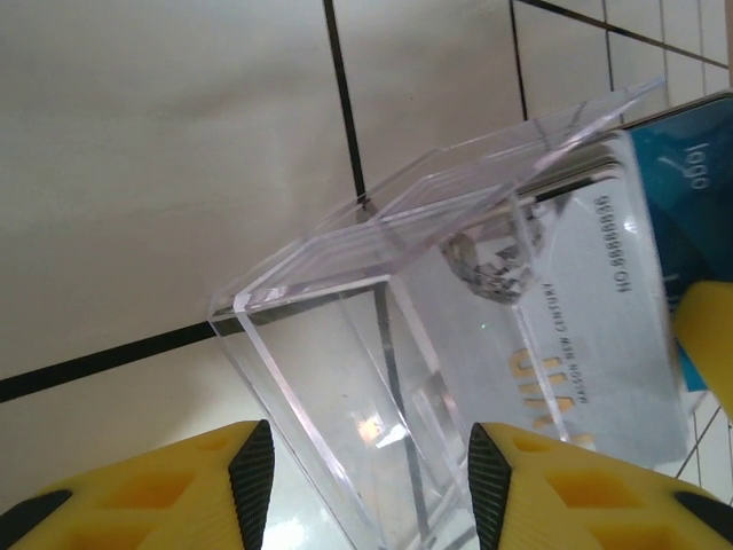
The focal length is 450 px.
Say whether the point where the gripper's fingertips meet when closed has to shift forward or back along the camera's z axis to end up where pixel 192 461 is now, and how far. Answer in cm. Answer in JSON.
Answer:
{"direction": "back", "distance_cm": 2.1}

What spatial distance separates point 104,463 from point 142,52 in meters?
0.087

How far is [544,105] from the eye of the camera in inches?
8.16

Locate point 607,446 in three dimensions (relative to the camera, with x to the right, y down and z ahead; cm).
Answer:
(6.7, 4.6, 12.4)

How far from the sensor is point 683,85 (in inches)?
13.53

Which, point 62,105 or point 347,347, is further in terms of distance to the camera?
point 347,347

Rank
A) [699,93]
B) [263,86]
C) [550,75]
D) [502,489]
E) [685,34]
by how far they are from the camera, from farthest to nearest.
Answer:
[699,93] > [685,34] > [550,75] > [263,86] > [502,489]

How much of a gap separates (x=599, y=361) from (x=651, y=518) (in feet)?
0.204

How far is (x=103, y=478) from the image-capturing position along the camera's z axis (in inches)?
2.65

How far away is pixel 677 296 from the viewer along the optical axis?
4.81 inches

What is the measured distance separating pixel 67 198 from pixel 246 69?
0.053m

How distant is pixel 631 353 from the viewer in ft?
0.367

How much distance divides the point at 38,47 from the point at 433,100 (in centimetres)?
11.4

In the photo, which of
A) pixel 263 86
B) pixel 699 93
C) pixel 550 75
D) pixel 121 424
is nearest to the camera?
pixel 121 424

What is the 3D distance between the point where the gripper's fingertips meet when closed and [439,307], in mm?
37

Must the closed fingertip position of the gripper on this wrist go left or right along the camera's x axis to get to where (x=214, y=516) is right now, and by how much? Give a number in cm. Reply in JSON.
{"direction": "left", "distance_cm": 2.2}

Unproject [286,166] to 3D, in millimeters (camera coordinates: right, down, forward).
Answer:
(-20, -29, 120)

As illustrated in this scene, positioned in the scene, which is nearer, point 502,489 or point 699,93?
point 502,489

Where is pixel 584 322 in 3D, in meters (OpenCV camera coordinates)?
(0.054, 0.011, 0.110)

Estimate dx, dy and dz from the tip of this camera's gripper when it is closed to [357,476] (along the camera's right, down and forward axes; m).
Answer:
(-0.003, 0.025, 0.040)

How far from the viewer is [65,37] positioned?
0.288 feet

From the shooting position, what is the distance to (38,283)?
0.085m

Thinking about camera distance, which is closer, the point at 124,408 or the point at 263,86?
the point at 124,408

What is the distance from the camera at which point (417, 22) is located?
0.501 ft

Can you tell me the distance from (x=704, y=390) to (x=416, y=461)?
0.087 meters

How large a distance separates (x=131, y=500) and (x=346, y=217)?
0.088 m

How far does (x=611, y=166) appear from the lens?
0.317 feet
